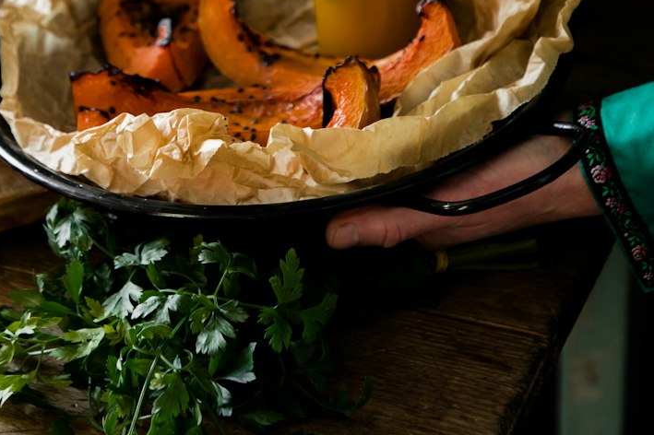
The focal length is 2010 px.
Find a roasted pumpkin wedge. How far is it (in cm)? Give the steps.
Pixel: (233, 102)
Edges: (74, 99), (378, 104)
Size in the image = √((378 - 74)² + (104 - 99)²) = 304 px
Physical size ≈ 16.4 cm
Depth = focal length × physical size / size in the image = 2010 × 16.4 / 304 = 108.4 cm
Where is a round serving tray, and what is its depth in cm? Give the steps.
Pixel: (302, 206)
Edges: (2, 156), (578, 133)
Size in the image = √((578 - 2)² + (156 - 133)²) = 576 px
Physical size ≈ 29.9 cm
Depth = focal length × physical size / size in the image = 2010 × 29.9 / 576 = 104.3 cm
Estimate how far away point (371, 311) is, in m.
1.07
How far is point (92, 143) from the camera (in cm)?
103.3
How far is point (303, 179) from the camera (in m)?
1.02
